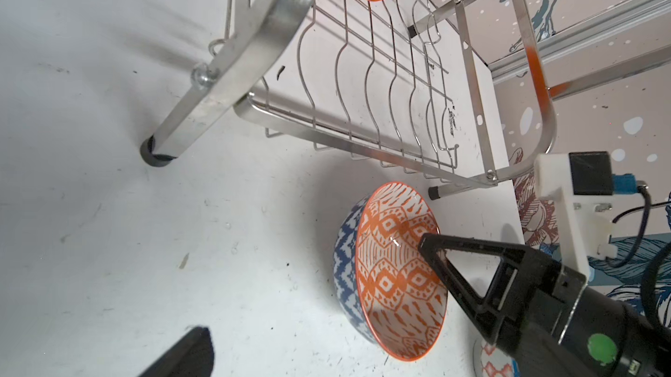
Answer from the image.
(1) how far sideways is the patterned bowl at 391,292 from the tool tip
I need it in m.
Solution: 0.025 to the right
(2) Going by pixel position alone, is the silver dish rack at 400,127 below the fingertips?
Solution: no
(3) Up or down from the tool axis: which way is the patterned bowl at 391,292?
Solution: down
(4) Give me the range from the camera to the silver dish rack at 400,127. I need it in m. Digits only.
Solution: 0.370
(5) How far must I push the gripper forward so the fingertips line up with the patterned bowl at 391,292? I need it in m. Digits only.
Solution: 0.129
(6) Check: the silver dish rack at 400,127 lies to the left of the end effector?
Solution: no
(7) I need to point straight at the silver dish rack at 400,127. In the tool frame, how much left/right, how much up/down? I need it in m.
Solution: 0.047 to the right, 0.045 down
